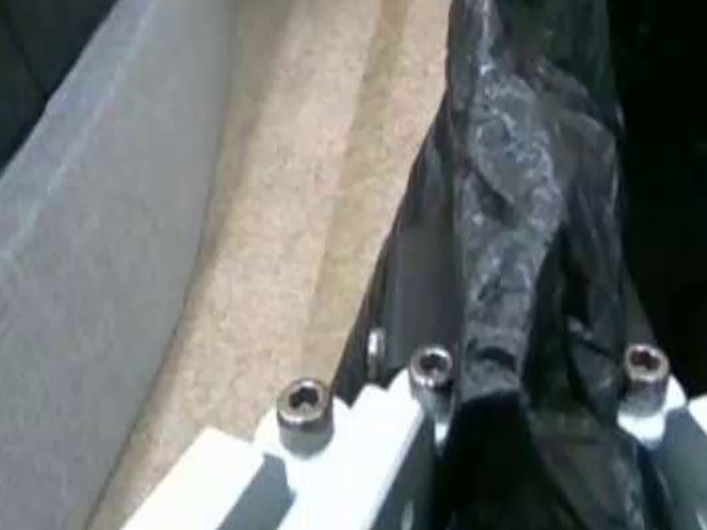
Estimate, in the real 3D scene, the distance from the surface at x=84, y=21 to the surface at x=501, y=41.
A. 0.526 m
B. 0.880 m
A

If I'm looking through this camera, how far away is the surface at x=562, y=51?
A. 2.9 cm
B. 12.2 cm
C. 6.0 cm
B

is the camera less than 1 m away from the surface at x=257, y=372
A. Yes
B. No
A

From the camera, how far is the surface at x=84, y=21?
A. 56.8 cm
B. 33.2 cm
A

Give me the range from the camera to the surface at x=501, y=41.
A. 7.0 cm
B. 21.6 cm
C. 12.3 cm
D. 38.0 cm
C

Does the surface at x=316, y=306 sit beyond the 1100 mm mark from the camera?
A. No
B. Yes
A

